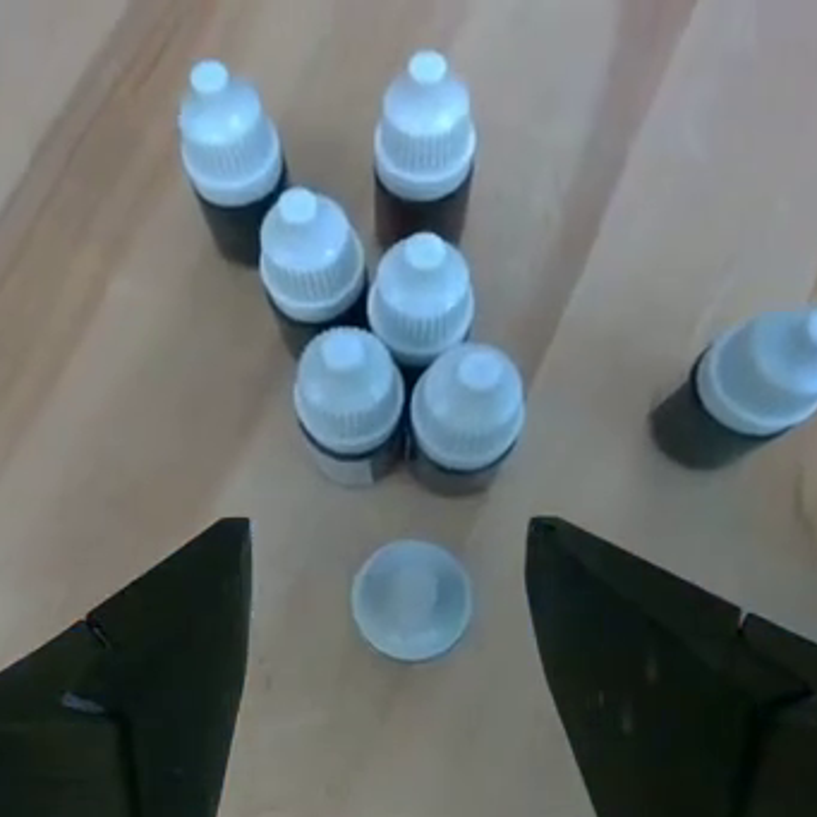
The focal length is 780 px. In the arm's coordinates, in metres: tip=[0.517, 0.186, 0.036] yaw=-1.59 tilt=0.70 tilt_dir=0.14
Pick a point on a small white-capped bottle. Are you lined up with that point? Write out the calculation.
Small white-capped bottle: at (466, 403)
Going straight down, the gripper lands at: (407, 568)
Gap right in the picture ≈ 0.010 m
Gap up in the picture ≈ 0.023 m
Picture right, in the arm's axes = (cos(yaw), sin(yaw)) = (cos(-1.59), sin(-1.59)) = (-0.019, -1.000)
Picture up, in the arm's axes = (-sin(yaw), cos(yaw)) = (1.000, -0.019)
Move = gap right * picture right + gap up * picture up = 0.010 * (-0.019, -1.000) + 0.023 * (1.000, -0.019) = (0.023, -0.010) m
Target = tip + move = (0.517, 0.186) + (0.023, -0.010) = (0.540, 0.176) m
Distance to move = sqrt(0.023^2 + (-0.010)^2) = 0.025 m
Lined up (within 0.02 m)? 0.025 >= 0.02, so no
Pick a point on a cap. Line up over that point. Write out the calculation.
Cap: at (775, 362)
Going straight down, the gripper lands at: (407, 568)
Gap right in the picture ≈ 0.053 m
Gap up in the picture ≈ 0.028 m
Picture right, in the arm's axes = (cos(yaw), sin(yaw)) = (cos(-1.59), sin(-1.59)) = (-0.019, -1.000)
Picture up, in the arm's axes = (-sin(yaw), cos(yaw)) = (1.000, -0.019)
Move = gap right * picture right + gap up * picture up = 0.053 * (-0.019, -1.000) + 0.028 * (1.000, -0.019) = (0.027, -0.054) m
Target = tip + move = (0.517, 0.186) + (0.027, -0.054) = (0.544, 0.132) m
Distance to move = sqrt(0.027^2 + (-0.054)^2) = 0.060 m
Lined up already (within 0.02 m)? 0.060 >= 0.02, so no
